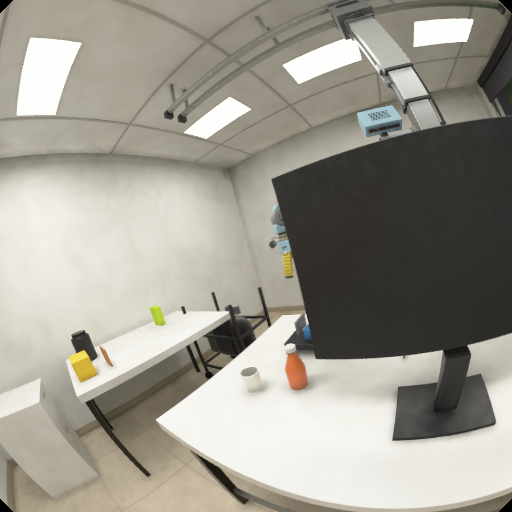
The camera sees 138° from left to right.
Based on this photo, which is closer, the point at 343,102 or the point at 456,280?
the point at 456,280

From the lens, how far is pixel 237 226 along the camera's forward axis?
138.43 inches

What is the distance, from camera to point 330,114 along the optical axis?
7.591 feet

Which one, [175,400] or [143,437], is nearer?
[143,437]

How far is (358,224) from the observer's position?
334 mm

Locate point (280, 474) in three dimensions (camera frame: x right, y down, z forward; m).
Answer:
(0.053, 0.471, 0.282)

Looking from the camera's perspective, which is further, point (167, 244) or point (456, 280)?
point (167, 244)

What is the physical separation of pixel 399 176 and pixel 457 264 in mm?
181

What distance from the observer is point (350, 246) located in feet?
1.146

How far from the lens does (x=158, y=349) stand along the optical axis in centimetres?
117.3

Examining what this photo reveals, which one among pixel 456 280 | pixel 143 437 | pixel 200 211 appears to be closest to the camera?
pixel 456 280

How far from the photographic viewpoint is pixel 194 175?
9.493 feet

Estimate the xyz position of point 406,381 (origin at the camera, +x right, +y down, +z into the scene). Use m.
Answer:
(0.432, 0.360, 0.427)

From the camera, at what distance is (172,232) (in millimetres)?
2448

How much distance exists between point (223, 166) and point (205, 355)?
3.005 m

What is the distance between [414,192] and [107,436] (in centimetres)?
243.5

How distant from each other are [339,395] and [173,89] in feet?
6.859

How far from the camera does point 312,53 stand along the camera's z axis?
1.153 m

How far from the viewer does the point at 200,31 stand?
784 millimetres

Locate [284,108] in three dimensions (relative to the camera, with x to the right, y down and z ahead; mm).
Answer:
(330, -1710, 2041)

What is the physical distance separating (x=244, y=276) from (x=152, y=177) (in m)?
2.044

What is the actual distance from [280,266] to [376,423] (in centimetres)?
309.7

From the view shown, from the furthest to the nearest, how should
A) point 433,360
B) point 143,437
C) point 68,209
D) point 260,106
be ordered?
point 260,106 → point 68,209 → point 143,437 → point 433,360
